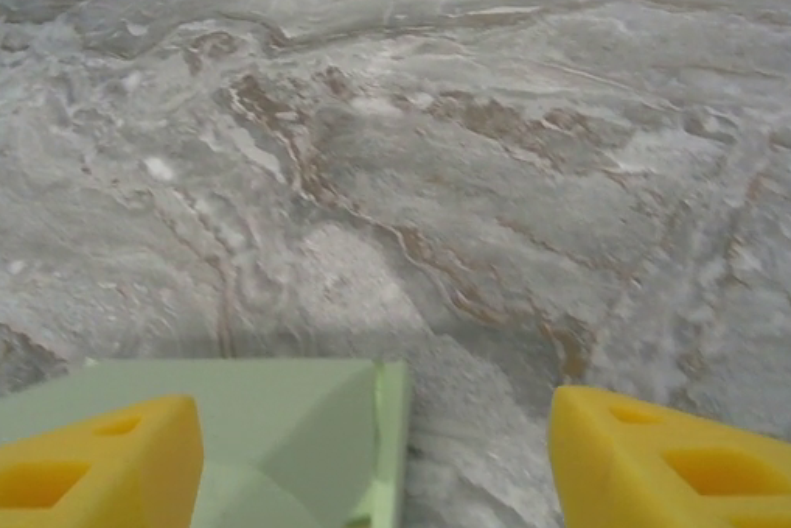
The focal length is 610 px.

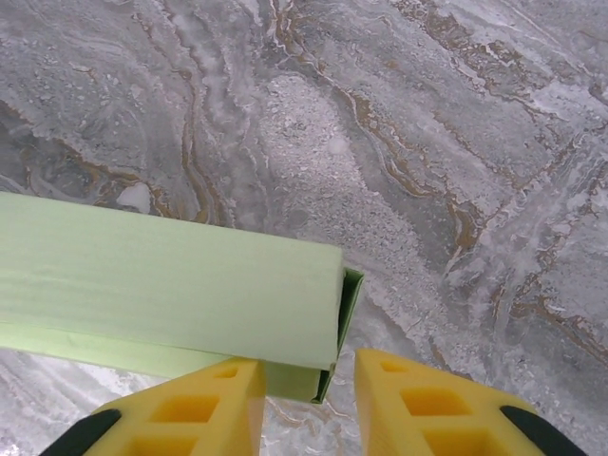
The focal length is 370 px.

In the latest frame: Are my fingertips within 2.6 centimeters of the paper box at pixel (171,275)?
no
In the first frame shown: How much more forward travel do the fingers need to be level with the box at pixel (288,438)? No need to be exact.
about 5 centimeters
